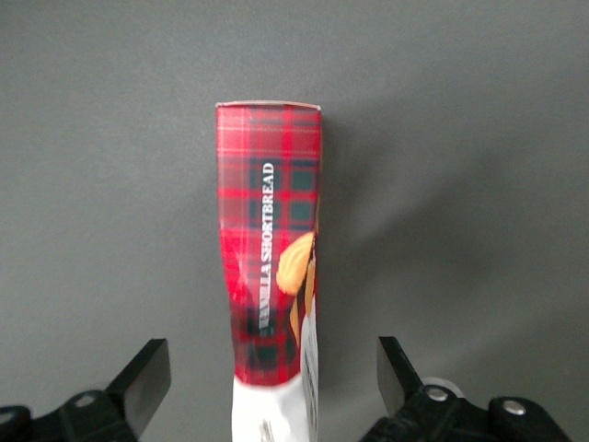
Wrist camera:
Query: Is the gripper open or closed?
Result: Open
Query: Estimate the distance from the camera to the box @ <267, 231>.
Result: approx. 135 millimetres
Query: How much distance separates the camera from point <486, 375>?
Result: approx. 267 millimetres
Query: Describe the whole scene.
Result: A narrow package with a red and dark tartan pattern, white lettering and a white lower part lies on a plain grey surface. Two black gripper fingers reach in from the bottom left and bottom right corners, and soft shadows fall to the right of the package.
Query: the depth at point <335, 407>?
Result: approx. 278 millimetres
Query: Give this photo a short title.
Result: Shortbread package below a robot gripper
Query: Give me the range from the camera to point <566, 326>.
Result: approx. 255 millimetres
